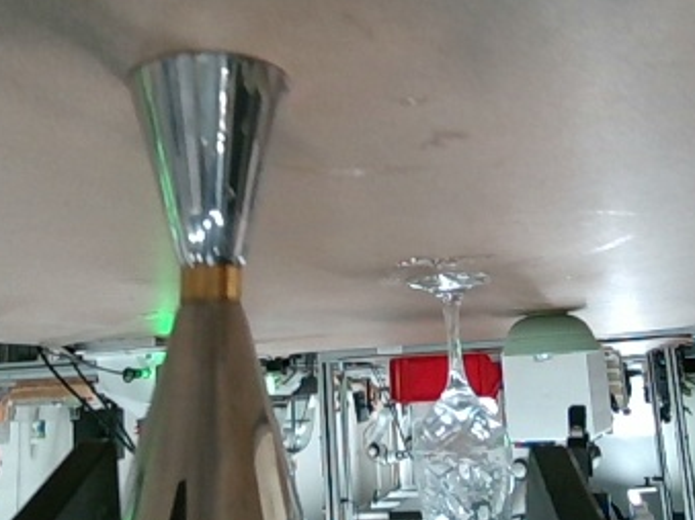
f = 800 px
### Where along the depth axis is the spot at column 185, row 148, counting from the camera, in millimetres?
about 193 millimetres

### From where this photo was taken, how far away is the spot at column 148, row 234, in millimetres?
about 390 millimetres

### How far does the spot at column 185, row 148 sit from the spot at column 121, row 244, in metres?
about 0.238 metres

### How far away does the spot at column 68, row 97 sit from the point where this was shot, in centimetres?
about 20.8 centimetres

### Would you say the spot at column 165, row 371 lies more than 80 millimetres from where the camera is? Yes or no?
yes

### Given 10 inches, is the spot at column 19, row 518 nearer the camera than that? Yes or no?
yes

